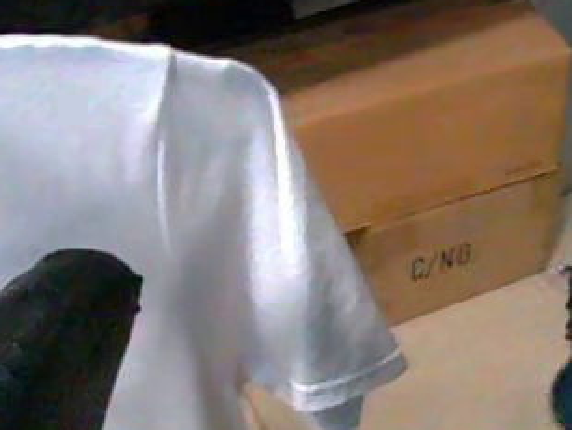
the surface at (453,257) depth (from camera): 1230 millimeters
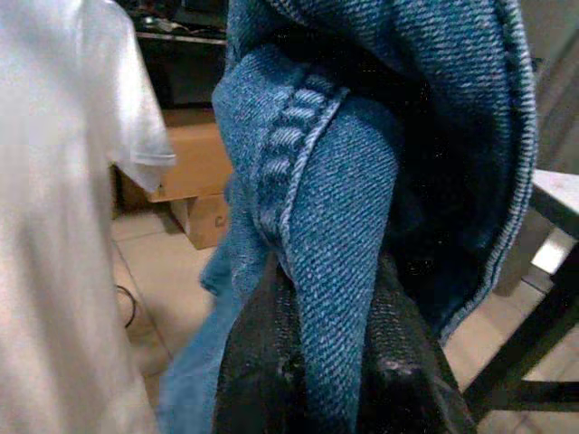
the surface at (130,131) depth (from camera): 429 millimeters
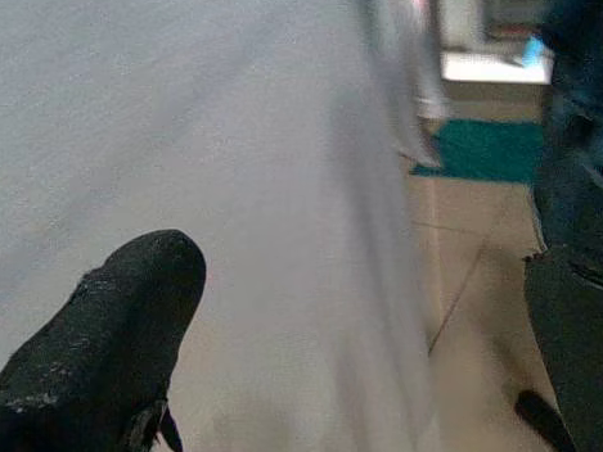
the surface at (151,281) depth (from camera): 81 millimeters
